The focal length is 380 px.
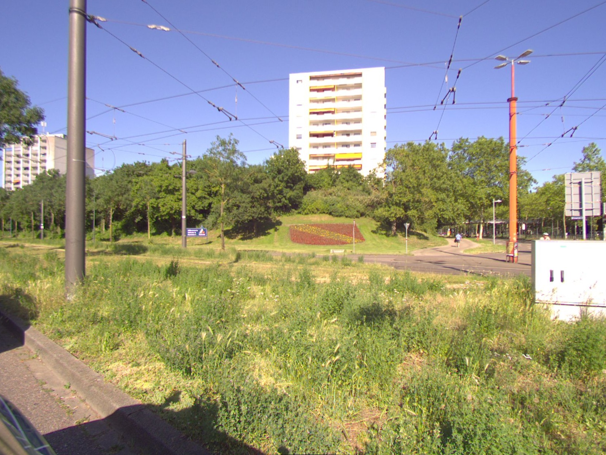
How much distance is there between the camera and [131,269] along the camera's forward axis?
12.9 meters

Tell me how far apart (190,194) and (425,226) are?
122 feet

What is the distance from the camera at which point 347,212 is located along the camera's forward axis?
52.8 m

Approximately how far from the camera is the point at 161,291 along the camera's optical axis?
8.51 meters

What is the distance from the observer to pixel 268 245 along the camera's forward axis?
1736 inches

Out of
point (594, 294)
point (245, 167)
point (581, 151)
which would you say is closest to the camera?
point (594, 294)

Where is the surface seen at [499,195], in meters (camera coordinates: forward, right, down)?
(66.24, 34.84, -5.48)

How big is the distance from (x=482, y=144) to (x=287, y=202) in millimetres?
41025

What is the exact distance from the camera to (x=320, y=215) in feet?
178

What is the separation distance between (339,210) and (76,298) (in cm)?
4726

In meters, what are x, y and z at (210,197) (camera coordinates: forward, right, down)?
(57.56, -14.09, -4.44)

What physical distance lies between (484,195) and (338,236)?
36053mm

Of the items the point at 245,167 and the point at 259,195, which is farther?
the point at 259,195

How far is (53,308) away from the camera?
6.45 meters

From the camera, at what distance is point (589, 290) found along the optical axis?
6255 mm

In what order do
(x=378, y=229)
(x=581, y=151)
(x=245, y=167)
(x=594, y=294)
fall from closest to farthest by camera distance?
(x=594, y=294)
(x=245, y=167)
(x=378, y=229)
(x=581, y=151)

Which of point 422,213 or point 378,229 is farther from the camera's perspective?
point 378,229

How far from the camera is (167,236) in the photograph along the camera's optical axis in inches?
2318

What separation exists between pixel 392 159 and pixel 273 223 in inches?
659

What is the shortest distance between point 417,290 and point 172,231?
52421mm

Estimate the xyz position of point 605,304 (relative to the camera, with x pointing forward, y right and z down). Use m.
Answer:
(6.20, 5.04, 1.24)

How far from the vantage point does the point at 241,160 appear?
82.4 ft

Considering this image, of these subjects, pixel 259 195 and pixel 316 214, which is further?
pixel 316 214
